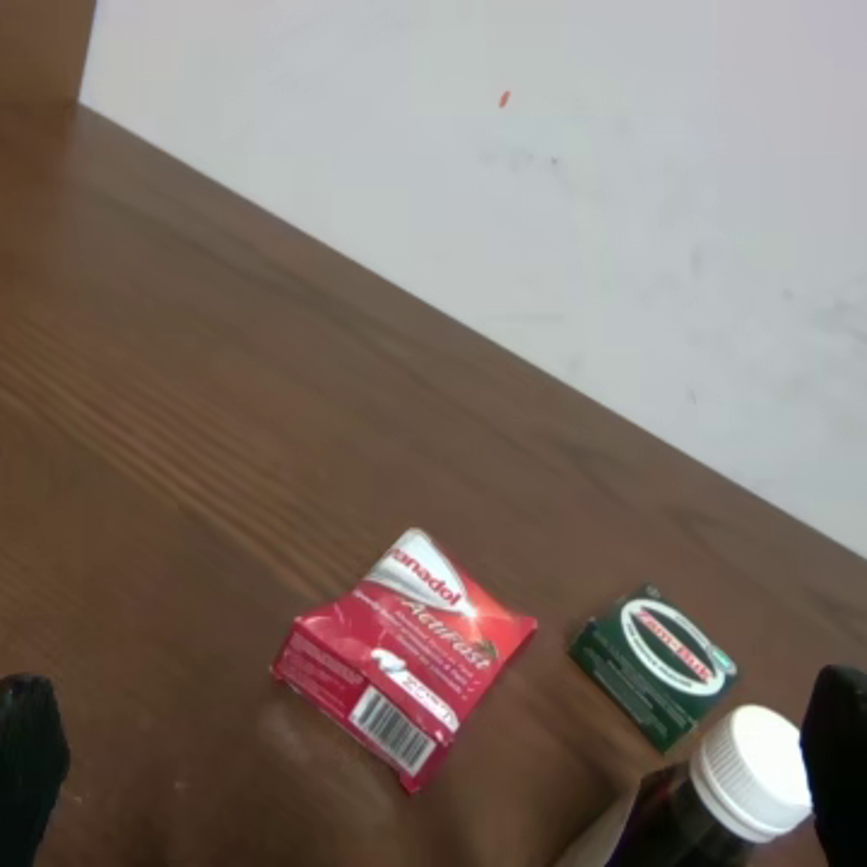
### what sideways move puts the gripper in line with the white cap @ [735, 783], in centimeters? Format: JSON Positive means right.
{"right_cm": 8.4}

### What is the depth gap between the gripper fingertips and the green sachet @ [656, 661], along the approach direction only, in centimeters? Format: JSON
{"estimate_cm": 20.4}

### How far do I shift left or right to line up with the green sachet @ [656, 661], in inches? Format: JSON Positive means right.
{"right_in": 4.3}

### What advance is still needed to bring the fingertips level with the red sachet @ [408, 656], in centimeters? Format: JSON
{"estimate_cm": 14.9}

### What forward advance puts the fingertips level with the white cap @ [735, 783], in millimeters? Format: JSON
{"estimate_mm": 72}

